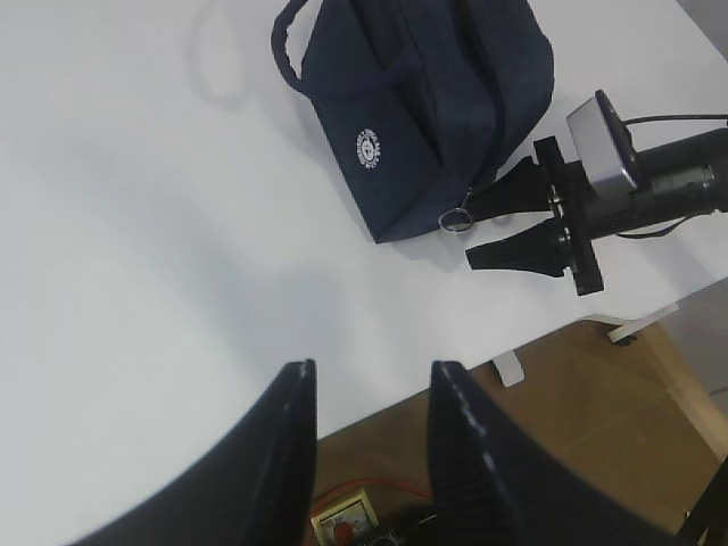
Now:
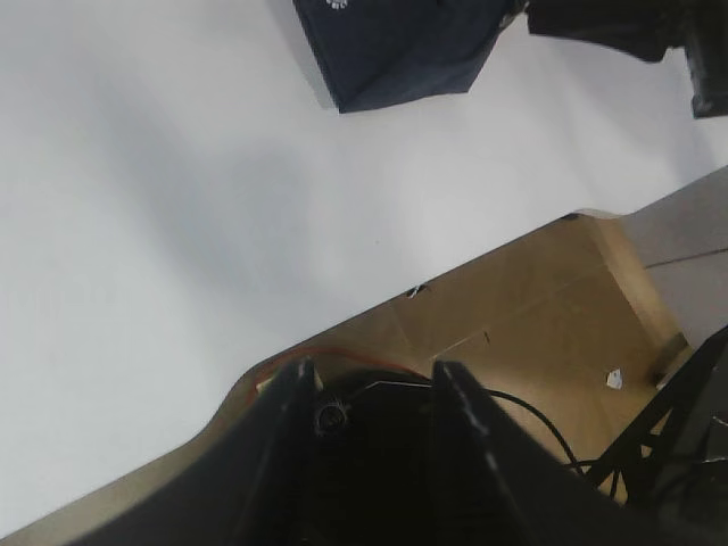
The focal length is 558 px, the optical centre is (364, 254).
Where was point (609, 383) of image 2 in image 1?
hidden
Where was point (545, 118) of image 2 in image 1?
hidden
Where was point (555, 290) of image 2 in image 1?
[617, 420]
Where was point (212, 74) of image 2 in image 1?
[275, 219]
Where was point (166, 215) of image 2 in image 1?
[236, 327]
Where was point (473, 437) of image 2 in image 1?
on the gripper
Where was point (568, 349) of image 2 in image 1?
[638, 485]
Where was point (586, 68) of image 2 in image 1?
hidden
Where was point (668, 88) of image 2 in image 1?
hidden
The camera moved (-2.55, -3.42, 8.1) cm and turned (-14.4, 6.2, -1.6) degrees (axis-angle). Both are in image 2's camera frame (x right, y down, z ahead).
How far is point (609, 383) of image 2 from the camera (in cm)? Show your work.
Match in image 1: hidden, so can't triangulate
Estimated depth ≈ 139.0 cm
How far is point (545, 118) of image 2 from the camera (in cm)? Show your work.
Match in image 1: hidden, so can't triangulate
Estimated depth ≈ 51.5 cm
